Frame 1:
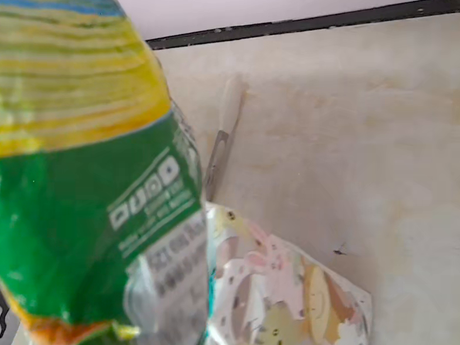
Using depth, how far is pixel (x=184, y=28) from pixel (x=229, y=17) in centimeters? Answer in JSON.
{"answer_cm": 12.0}
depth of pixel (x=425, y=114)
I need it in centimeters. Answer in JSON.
{"answer_cm": 50.0}
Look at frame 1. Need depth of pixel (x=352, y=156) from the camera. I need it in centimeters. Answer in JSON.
{"answer_cm": 52.8}
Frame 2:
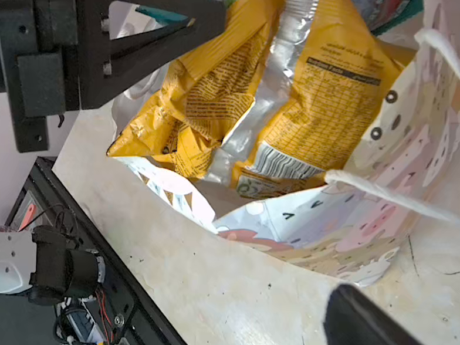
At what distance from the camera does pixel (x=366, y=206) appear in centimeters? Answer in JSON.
{"answer_cm": 27.7}
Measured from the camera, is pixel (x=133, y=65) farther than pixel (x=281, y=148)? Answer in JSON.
{"answer": false}
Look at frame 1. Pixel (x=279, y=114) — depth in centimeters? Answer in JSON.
{"answer_cm": 60.6}
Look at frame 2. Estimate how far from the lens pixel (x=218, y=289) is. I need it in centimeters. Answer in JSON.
{"answer_cm": 52.0}
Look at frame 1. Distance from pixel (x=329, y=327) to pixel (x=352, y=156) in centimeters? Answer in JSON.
{"answer_cm": 21.9}
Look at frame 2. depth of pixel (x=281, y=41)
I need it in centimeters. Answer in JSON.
{"answer_cm": 20.9}
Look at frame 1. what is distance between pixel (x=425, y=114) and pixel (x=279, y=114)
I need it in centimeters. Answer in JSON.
{"answer_cm": 17.8}
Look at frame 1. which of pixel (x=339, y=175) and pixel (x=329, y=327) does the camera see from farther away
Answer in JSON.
{"answer": "pixel (x=339, y=175)"}
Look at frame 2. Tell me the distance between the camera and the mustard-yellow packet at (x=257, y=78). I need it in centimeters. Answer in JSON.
{"answer_cm": 21.8}
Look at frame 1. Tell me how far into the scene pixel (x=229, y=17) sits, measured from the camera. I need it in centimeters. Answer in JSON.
{"answer_cm": 73.3}
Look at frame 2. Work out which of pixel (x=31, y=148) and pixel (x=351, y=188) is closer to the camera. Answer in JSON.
{"answer": "pixel (x=31, y=148)"}
